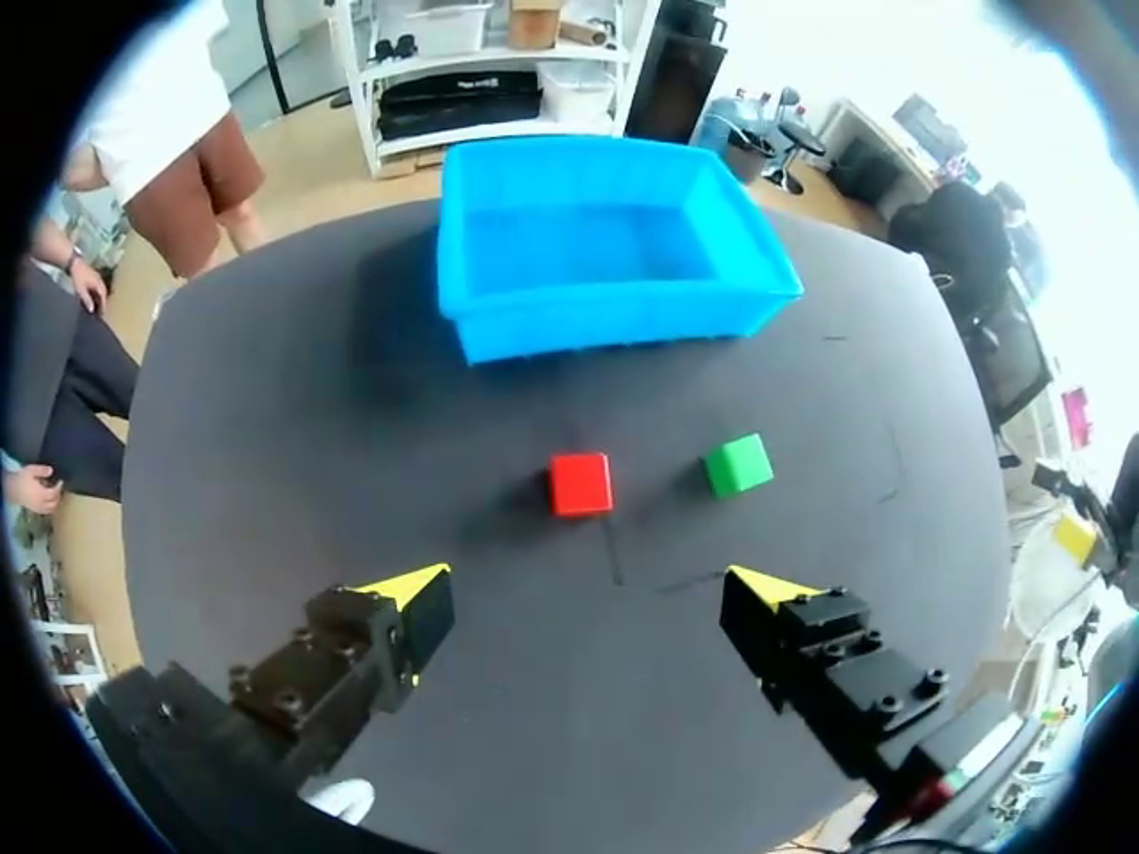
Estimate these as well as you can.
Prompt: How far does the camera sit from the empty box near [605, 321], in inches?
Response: 8.4 in

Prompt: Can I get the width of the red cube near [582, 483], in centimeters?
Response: 3.3 cm

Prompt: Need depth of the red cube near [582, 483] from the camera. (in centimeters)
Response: 19.5 cm

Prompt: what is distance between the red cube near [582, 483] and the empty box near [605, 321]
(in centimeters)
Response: 9.5 cm

